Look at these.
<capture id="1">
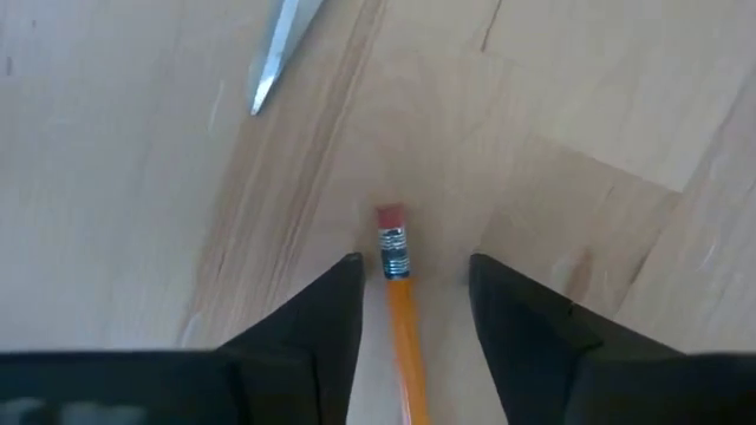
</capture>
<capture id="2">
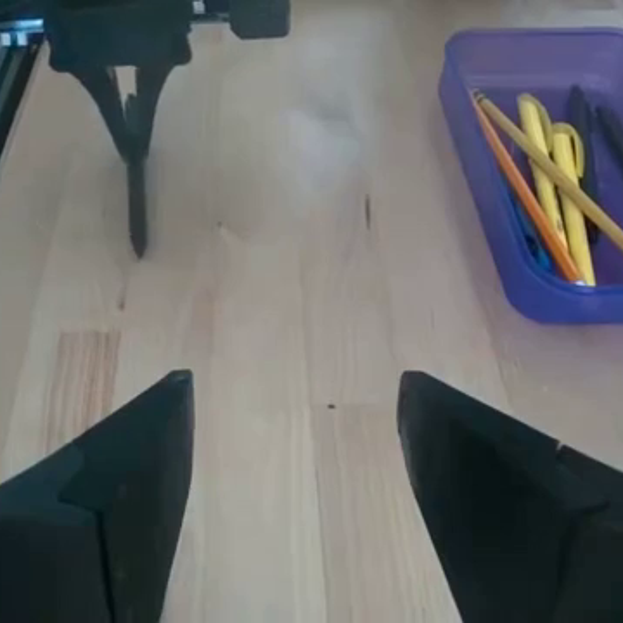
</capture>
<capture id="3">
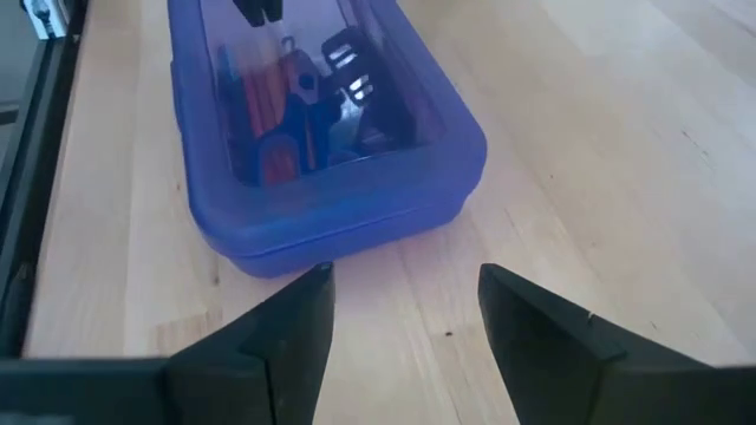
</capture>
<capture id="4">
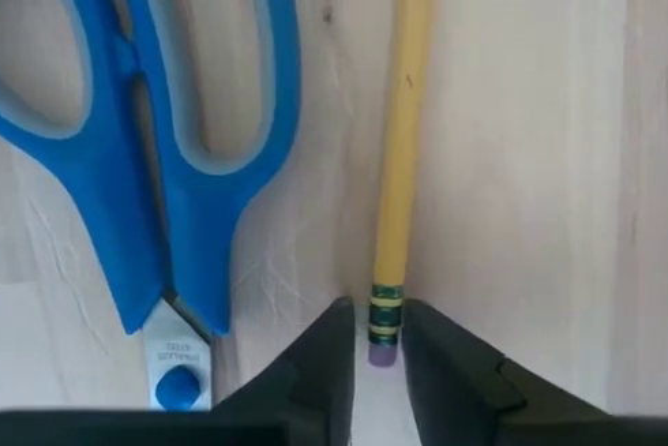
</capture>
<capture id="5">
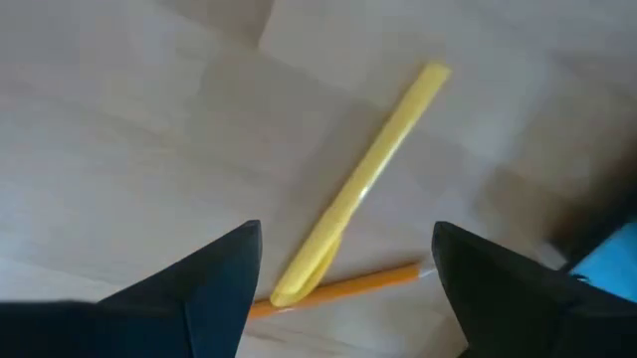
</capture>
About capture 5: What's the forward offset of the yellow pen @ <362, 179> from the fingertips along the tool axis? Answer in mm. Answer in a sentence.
Looking down the gripper's axis, the fingertips are behind the yellow pen @ <362, 179> by 38 millimeters.
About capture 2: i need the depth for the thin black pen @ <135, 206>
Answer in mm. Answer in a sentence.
The range from the camera to the thin black pen @ <135, 206> is 327 millimeters.
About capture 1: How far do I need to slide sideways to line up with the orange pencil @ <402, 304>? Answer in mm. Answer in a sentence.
The left-right offset of the orange pencil @ <402, 304> with respect to the end effector is 4 millimeters to the left.
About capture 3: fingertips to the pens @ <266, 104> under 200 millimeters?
Yes
